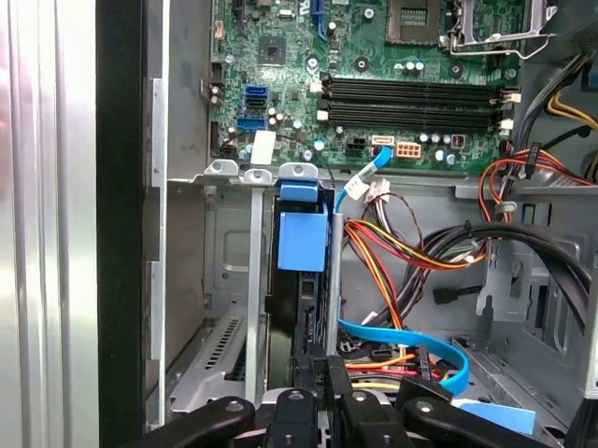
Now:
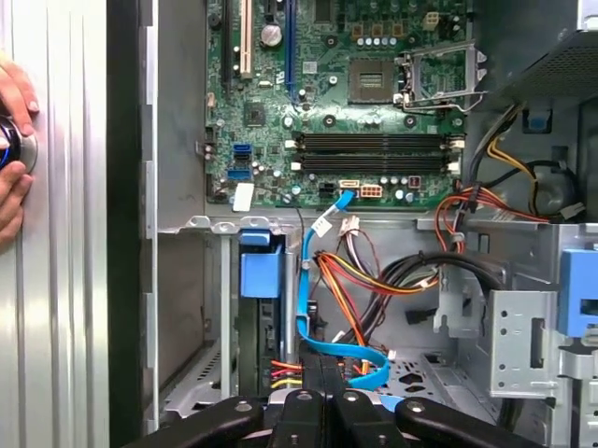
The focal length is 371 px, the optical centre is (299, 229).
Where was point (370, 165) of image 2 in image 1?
[407, 119]
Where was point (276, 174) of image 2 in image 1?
[296, 125]
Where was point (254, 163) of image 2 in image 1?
[271, 111]
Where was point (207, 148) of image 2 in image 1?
[214, 90]
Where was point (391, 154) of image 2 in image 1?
[431, 107]
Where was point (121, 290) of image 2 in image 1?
[116, 256]
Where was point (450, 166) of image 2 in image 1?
[503, 124]
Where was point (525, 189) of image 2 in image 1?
[577, 155]
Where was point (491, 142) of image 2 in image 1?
[553, 96]
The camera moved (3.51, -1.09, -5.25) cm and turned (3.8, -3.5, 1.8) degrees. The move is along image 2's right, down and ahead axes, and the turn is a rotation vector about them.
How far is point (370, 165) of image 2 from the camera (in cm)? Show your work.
In image 1: (407, 119)
Lens distortion: small
With the camera's turn undone = (407, 119) rotated by (-3.8, 3.5, -1.8) degrees = (427, 140)
Disparity in x = 427 - 370 = 57 px
Pixels from centre = 427 - 299 = 128 px
Depth = (focal length * move right - pixels from centre * move ahead) / disparity = (371 * 3.51 - 128 * (-5.25)) / 57 = (1302.21 - (-672)) / 57 = 1974.21 / 57 = 34.6 cm
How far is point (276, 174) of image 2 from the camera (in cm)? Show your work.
In image 1: (296, 125)
Lens distortion: small
With the camera's turn undone = (296, 125) rotated by (-3.8, 3.5, -1.8) degrees = (316, 151)
Disparity in x = 316 - 276 = 40 px
Pixels from centre = 316 - 299 = 17 px
Depth = (focal length * move right - pixels from centre * move ahead) / disparity = (371 * 3.51 - 17 * (-5.25)) / 40 = (1302.21 - (-89.25)) / 40 = 1391.46 / 40 = 34.8 cm
